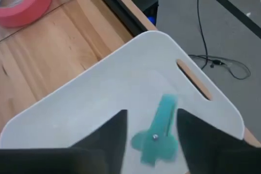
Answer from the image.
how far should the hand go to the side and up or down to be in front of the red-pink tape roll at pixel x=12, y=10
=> You'd go 0.216 m to the left and 0.085 m up.
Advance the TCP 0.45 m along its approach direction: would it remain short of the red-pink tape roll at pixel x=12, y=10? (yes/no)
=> No.
